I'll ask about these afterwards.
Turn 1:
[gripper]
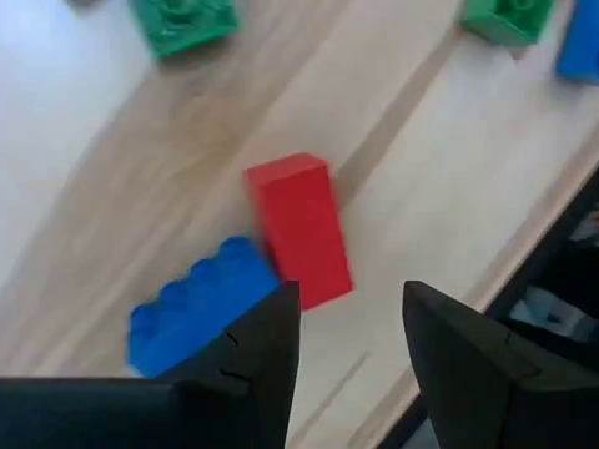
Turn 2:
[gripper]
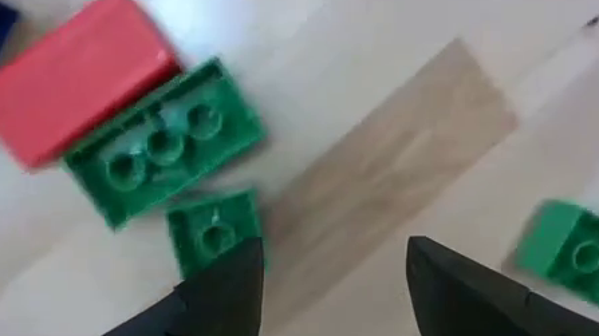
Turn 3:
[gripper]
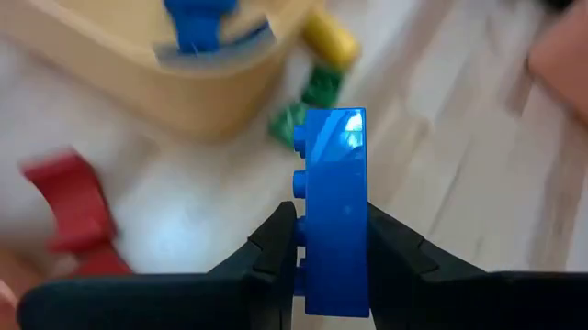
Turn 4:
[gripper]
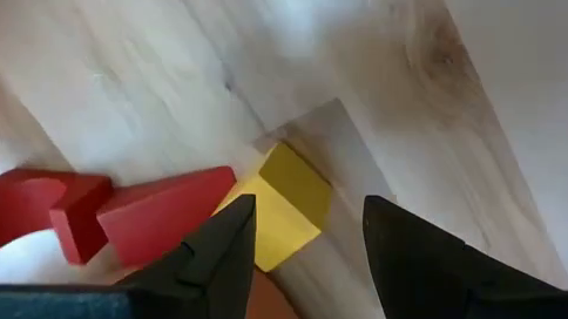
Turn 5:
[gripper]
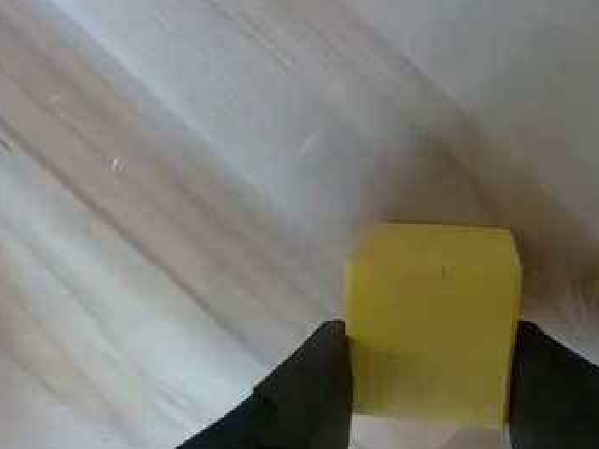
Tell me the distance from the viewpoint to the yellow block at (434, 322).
9.1 cm, roughly.
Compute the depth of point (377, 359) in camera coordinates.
The depth is 9.5 cm.
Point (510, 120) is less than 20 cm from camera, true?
yes
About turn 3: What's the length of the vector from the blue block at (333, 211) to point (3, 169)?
Best guess: 24.4 cm.
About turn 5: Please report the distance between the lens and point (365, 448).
13.6 cm or so.
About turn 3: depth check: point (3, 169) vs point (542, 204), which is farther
Point (542, 204) is further away.
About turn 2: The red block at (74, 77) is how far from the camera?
Somewhere near 13.3 cm.
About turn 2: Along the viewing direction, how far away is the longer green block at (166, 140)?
I'd estimate 14.7 cm.
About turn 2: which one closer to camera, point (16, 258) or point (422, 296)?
That's point (422, 296).
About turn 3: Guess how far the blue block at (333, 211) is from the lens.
It's about 9.5 cm away.
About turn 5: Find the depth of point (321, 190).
That's 12.3 cm.
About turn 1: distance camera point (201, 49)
Depth: 15.6 cm.
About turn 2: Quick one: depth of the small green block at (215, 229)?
Around 16.3 cm.
